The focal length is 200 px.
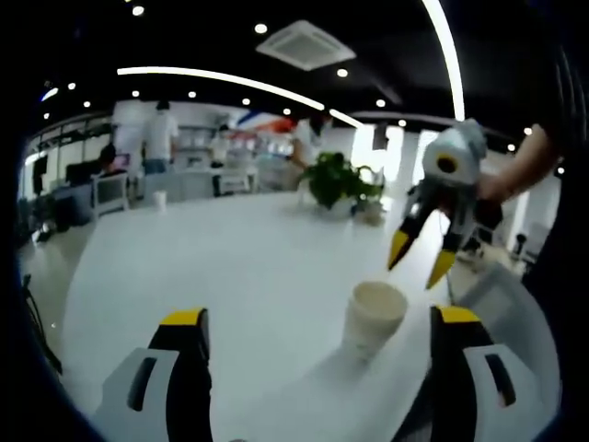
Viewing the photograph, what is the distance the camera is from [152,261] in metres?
0.362

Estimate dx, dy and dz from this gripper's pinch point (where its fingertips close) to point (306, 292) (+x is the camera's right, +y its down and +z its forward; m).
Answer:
(-0.014, 0.083, 0.257)

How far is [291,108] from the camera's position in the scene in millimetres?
5212

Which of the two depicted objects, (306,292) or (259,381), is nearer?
(259,381)

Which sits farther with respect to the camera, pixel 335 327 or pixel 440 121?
pixel 440 121

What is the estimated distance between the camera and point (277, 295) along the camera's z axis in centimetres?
36.0

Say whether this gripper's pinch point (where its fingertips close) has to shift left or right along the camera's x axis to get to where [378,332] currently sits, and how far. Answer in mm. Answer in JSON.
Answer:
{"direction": "right", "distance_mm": 71}

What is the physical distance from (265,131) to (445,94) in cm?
464.9

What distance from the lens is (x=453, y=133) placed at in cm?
16.6

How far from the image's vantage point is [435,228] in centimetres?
102.0

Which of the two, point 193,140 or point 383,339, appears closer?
point 383,339

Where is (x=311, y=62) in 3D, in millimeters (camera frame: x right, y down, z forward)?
(-51, -2237, 1974)

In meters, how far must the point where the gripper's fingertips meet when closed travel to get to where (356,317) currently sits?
0.095

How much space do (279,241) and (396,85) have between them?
13.043 ft

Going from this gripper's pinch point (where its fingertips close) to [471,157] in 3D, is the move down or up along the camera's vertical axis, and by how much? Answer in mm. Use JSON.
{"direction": "up", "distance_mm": 126}

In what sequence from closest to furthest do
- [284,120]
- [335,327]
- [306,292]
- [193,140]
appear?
[335,327], [306,292], [193,140], [284,120]

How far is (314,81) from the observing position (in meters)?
3.328

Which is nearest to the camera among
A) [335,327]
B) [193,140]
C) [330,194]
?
[335,327]

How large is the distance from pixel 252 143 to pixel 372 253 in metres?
4.935

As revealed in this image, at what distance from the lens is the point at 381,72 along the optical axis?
2.527 m

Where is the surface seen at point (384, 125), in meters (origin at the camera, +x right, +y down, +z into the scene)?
(0.821, -1.198, 2.011)

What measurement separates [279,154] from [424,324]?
5110 millimetres

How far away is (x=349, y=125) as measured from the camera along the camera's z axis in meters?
5.257

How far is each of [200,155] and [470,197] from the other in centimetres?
527.6

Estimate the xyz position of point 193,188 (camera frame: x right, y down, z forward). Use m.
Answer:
(-0.728, -0.229, 0.996)

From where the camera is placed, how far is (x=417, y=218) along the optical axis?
0.725 feet

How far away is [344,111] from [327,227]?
16.622 ft
